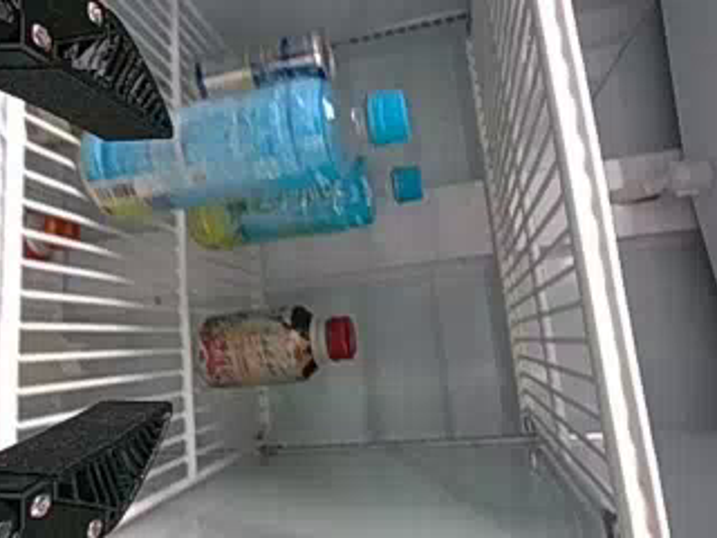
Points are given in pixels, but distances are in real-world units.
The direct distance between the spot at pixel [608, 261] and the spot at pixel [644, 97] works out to 16.9 inches.
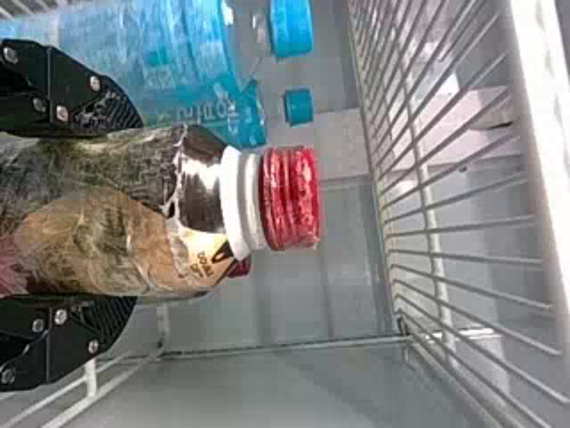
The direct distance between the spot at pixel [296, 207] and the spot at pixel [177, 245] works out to 1.7 inches.
